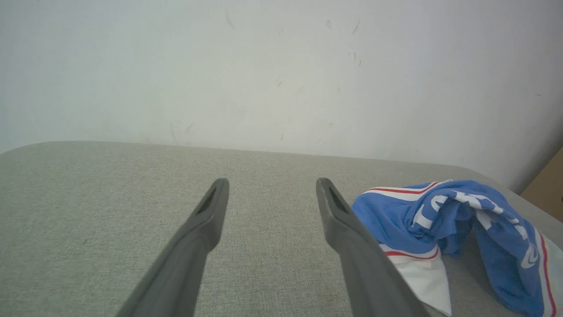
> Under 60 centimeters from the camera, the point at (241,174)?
yes
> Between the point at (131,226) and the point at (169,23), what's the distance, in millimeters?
378 millimeters
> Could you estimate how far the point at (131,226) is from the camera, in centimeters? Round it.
22 centimeters
